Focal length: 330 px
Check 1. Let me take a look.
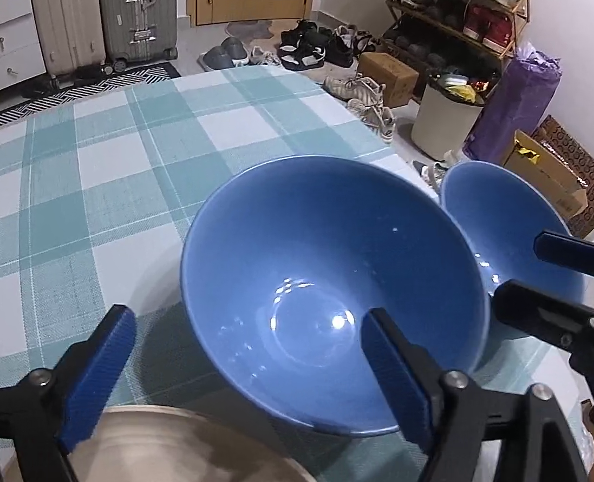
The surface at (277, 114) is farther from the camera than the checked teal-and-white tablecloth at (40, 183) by 166 mm.
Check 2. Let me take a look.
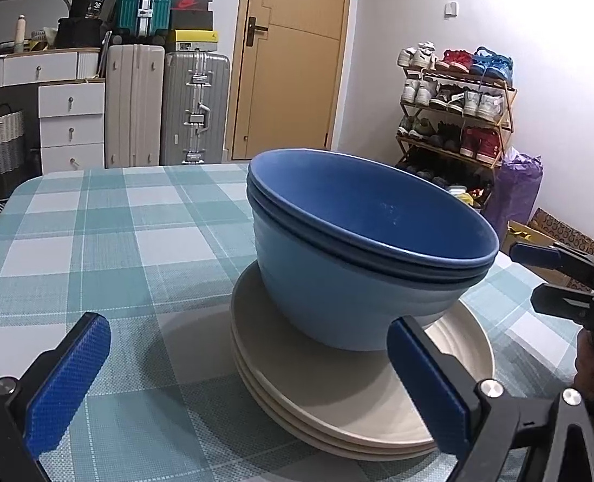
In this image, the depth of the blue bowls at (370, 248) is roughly 160 mm.
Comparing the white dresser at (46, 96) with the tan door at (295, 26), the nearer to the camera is the white dresser.
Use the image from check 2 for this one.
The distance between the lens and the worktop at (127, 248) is 387 mm.
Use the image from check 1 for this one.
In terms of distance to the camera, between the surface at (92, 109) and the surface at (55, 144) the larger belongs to the surface at (92, 109).
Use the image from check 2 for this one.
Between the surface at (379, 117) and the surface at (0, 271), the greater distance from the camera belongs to the surface at (379, 117).
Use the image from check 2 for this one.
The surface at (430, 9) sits 2219 mm from the camera.
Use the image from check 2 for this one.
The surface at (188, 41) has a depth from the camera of 1841 mm.
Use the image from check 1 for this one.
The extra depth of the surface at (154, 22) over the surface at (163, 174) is 1072 mm.
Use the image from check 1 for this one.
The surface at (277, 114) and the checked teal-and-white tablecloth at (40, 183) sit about 366 mm from each other.
